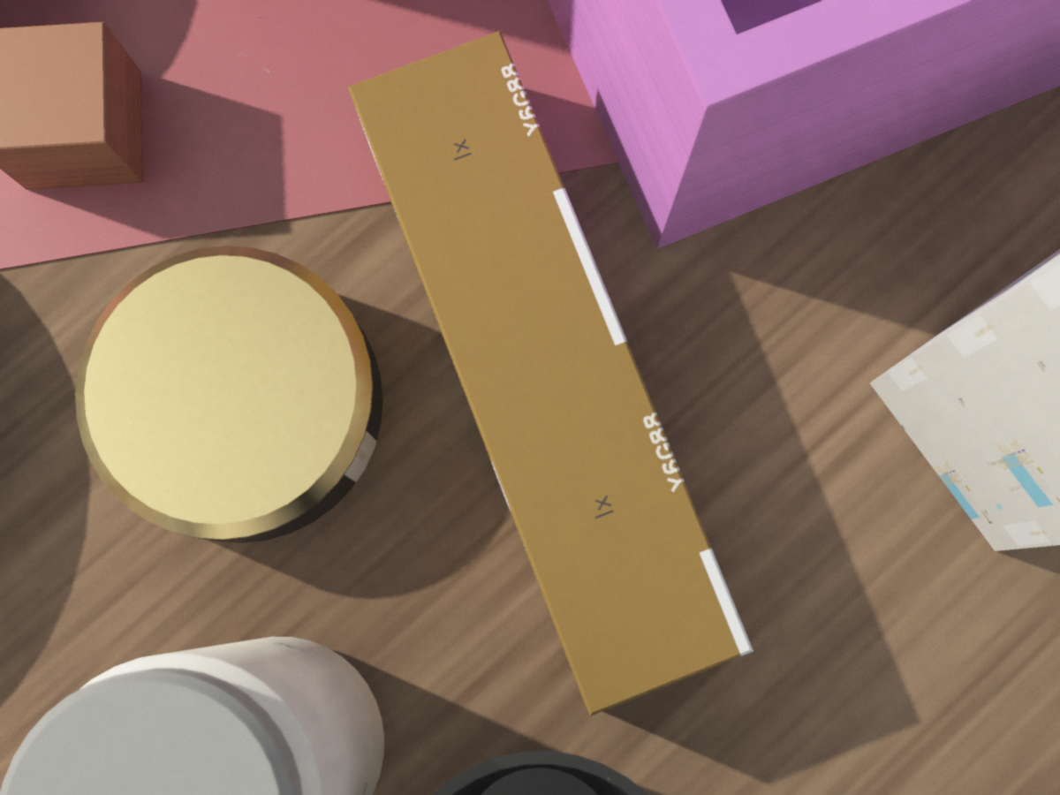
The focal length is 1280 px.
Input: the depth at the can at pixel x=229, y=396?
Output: 363 millimeters
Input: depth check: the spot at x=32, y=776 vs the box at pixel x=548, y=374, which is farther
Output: the box at pixel x=548, y=374
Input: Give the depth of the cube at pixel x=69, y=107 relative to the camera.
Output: 373 millimeters
